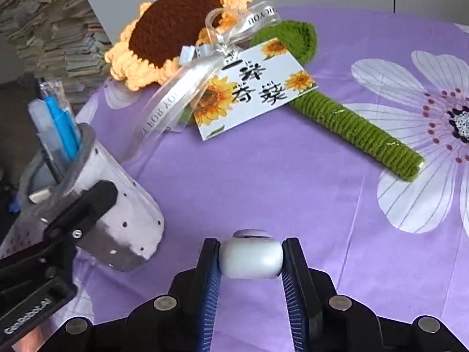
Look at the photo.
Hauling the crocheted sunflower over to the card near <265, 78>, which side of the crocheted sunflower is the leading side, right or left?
right
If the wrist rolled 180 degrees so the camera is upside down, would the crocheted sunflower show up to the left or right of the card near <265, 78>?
right
